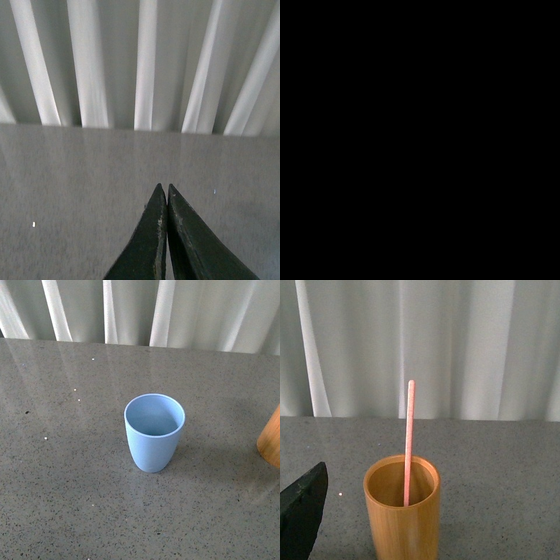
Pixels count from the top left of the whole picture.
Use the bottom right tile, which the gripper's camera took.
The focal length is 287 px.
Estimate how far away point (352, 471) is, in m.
0.52
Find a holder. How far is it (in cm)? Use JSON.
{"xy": [401, 513], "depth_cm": 27.9}
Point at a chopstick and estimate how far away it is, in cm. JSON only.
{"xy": [409, 440], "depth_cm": 33.3}
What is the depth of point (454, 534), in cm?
39.7
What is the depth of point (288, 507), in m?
0.07
